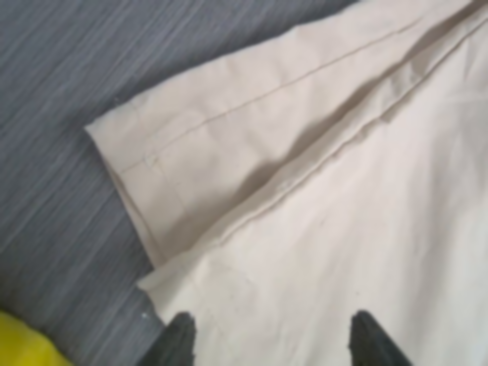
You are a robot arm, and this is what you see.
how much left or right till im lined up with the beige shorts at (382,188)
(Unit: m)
Probably 0.083 m right.
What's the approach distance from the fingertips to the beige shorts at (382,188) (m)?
About 0.114 m.
